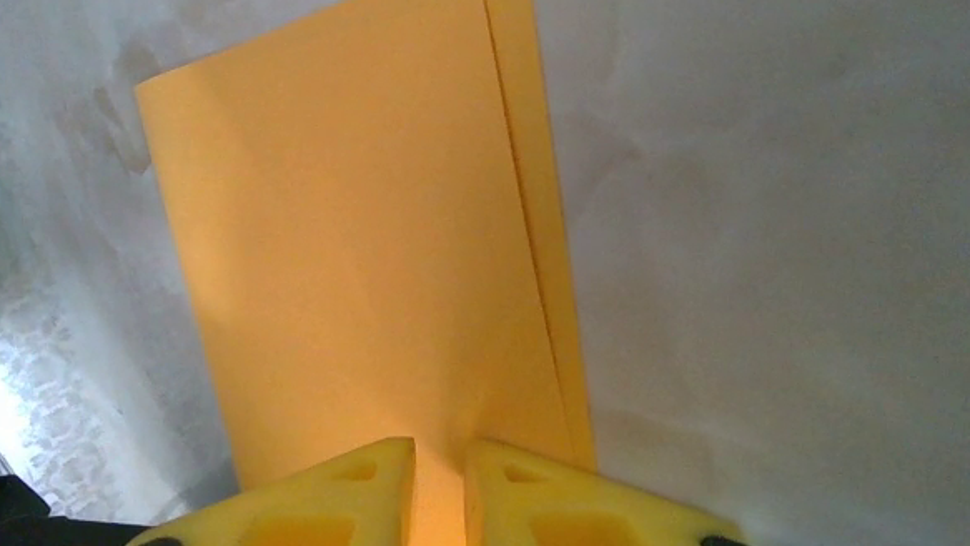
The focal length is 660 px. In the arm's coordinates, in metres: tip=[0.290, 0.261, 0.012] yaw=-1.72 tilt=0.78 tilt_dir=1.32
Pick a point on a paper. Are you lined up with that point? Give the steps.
Paper: pixel (331, 153)
Where the gripper would land if lowered vertically: (458, 464)
Gap right in the image ≈ -0.024 m
Gap up in the image ≈ 0.042 m
Image right, in the arm's axes = (cos(yaw), sin(yaw)) = (cos(-1.72), sin(-1.72)) = (-0.149, -0.989)
Image up, in the arm's axes = (-sin(yaw), cos(yaw)) = (0.989, -0.149)
Move = gap right × image right + gap up × image up = -0.024 × (-0.149, -0.989) + 0.042 × (0.989, -0.149) = (0.045, 0.017) m
Goal = tip + move = (0.290, 0.261) + (0.045, 0.017) = (0.335, 0.278) m
Length of the move = √(0.045² + 0.017²) = 0.048 m
Lined up (within 0.02 m)? 0.048 ≥ 0.02, so no
